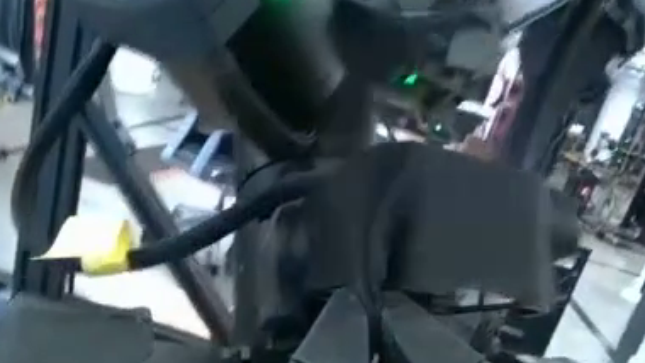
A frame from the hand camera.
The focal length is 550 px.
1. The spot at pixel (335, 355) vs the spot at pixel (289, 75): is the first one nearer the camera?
yes
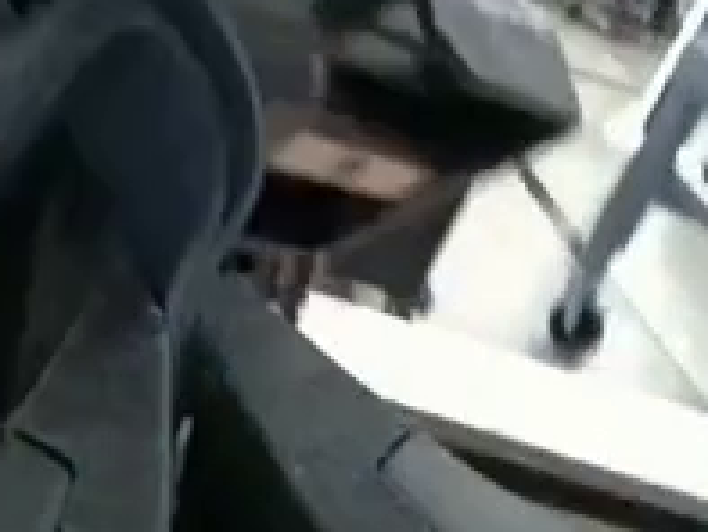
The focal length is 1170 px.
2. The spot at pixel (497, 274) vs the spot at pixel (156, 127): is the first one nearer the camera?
no
